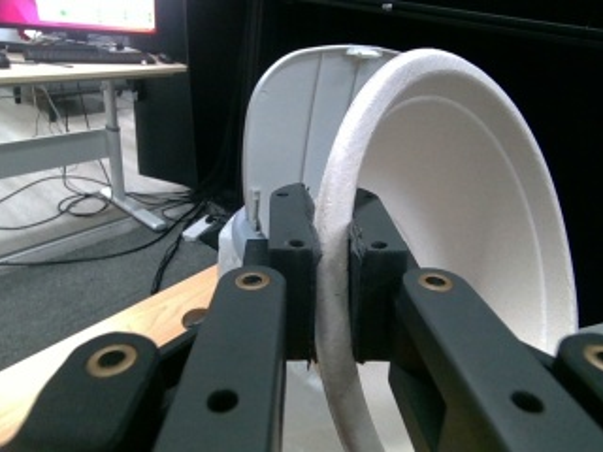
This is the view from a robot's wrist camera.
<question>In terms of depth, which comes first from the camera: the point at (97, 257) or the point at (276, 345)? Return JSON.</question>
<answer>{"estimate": "point at (276, 345)"}</answer>
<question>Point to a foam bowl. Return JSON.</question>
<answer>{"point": [460, 217]}</answer>
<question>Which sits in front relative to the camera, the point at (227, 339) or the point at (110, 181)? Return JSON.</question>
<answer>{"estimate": "point at (227, 339)"}</answer>
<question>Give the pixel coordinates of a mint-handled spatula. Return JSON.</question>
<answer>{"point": null}</answer>
